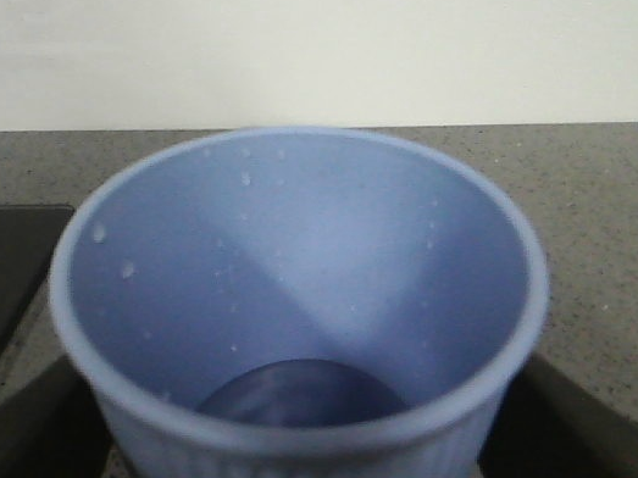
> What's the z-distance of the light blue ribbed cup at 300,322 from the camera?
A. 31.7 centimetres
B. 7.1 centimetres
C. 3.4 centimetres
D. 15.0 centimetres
D
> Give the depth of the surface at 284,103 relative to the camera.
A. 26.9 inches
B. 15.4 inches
B
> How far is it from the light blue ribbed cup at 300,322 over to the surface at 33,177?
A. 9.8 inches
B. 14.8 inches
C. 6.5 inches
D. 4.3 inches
A
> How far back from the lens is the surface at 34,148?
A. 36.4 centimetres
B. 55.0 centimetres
A
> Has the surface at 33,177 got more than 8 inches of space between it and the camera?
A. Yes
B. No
A
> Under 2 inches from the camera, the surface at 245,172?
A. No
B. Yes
A
